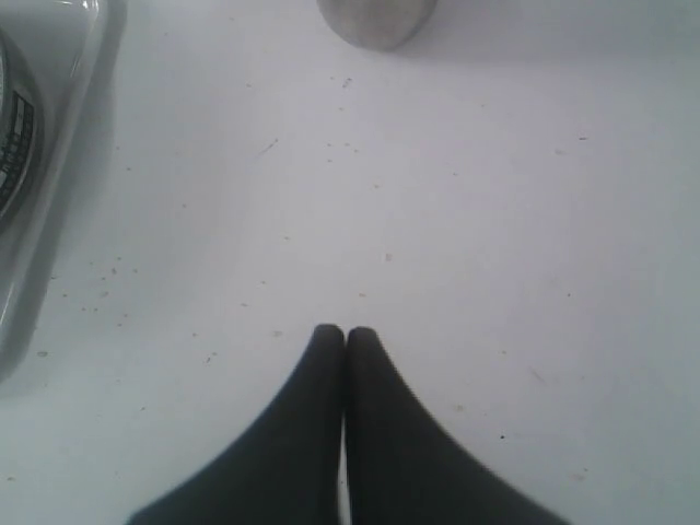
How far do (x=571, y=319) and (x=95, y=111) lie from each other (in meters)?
0.301

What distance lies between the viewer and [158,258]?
30.4 cm

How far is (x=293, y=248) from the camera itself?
0.302 meters

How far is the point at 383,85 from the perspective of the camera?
12.96 inches

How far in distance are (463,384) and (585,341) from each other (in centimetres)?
6.7

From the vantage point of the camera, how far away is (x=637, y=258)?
29.0 centimetres

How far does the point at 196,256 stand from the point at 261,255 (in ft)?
0.122

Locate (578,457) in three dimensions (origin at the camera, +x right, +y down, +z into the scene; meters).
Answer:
(0.111, 0.106, 0.264)

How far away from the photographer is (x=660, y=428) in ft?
0.870

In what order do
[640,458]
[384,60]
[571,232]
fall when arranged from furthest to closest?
[384,60] → [571,232] → [640,458]

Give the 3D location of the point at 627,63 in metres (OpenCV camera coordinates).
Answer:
(0.166, -0.105, 0.325)

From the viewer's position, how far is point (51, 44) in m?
0.347

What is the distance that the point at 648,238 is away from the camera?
293mm

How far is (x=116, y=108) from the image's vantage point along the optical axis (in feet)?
1.092

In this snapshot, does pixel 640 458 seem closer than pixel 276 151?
Yes

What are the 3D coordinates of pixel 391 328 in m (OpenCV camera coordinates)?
(0.022, 0.047, 0.286)

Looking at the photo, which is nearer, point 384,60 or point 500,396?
point 500,396

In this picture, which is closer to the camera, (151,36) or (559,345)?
(559,345)

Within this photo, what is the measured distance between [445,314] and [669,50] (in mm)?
211

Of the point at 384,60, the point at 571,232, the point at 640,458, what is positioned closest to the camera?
the point at 640,458

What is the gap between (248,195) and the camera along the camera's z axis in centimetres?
31.2

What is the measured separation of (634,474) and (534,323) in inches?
3.25

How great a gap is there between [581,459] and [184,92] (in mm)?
299
